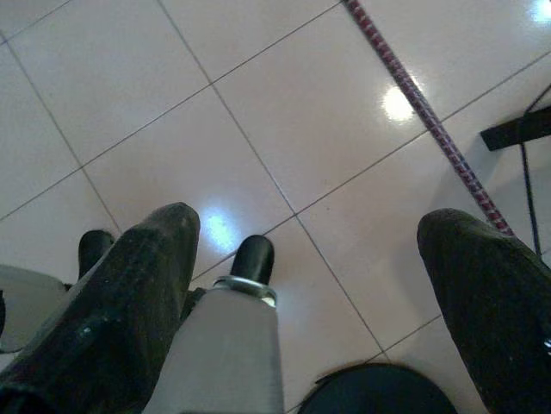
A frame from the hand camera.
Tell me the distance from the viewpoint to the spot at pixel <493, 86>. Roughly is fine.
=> 63 cm
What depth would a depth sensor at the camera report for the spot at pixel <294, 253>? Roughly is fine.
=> 64 cm
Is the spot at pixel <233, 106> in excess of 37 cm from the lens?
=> yes
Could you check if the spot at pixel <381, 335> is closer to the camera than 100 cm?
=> yes
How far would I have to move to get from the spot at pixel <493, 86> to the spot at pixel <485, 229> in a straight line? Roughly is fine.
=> 68 cm
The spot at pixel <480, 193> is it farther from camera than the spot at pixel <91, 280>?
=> yes
